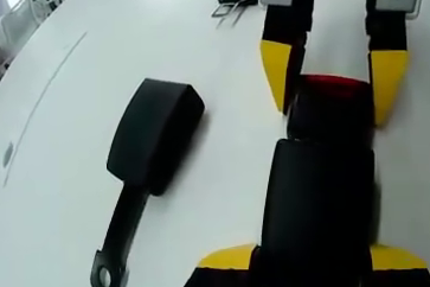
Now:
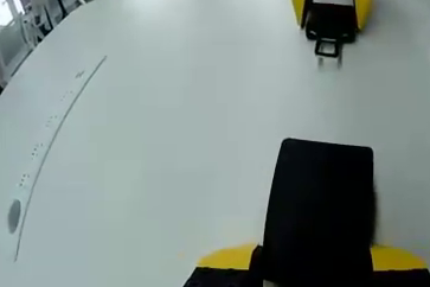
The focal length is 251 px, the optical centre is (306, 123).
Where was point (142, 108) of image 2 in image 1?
[100, 61]
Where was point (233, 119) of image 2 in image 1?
[148, 64]
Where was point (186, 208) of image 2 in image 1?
[102, 123]
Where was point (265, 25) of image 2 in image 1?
out of view
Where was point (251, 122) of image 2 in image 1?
[157, 65]
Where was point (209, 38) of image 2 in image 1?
[158, 7]
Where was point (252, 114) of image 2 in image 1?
[160, 60]
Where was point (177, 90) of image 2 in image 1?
[123, 47]
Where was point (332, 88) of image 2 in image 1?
[223, 38]
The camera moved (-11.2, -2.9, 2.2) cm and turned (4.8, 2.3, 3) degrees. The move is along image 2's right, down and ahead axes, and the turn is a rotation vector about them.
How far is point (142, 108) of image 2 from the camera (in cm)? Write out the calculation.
Match in image 1: (100, 61)
Lens distortion: too large to triangulate
Depth by eye ≈ 19.2 cm
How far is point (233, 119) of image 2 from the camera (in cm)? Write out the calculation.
Match in image 1: (148, 64)
Lens distortion: too large to triangulate
Depth by eye ≈ 18.2 cm
